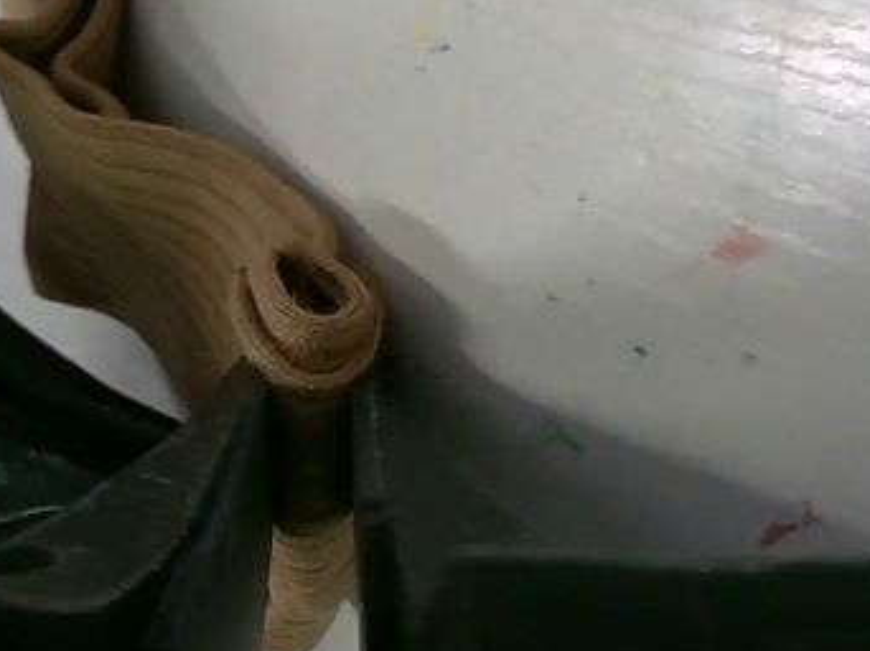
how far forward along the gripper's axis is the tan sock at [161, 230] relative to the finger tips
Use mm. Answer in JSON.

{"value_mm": 31}

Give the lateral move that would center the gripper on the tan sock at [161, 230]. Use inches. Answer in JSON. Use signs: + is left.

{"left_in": 1.1}

